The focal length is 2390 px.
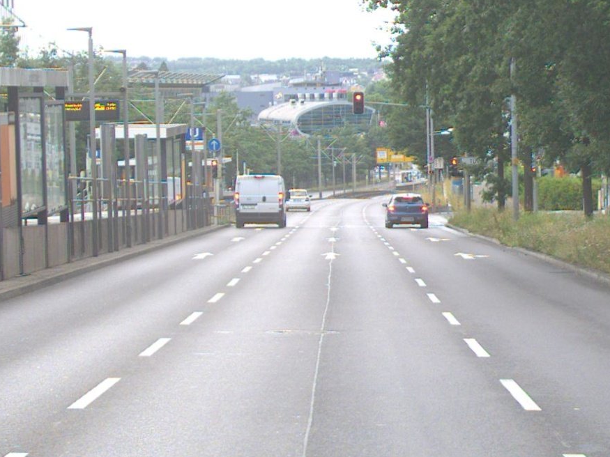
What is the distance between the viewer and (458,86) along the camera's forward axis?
79139mm

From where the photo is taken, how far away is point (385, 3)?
78773 millimetres

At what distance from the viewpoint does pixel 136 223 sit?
58.5m

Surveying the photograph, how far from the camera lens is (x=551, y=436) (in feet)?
51.1

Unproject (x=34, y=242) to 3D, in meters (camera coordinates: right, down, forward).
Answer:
(-4.56, 0.22, 40.41)

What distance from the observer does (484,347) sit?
24.9 metres

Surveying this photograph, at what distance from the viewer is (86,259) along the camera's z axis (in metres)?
48.1

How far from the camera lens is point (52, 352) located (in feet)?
78.3

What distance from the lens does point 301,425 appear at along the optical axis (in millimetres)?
16160

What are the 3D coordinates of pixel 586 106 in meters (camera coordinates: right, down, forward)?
(6.84, -2.93, 57.87)

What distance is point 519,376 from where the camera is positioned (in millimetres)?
20450

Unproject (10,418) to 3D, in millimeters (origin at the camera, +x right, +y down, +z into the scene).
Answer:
(-2055, 1320, 16762)
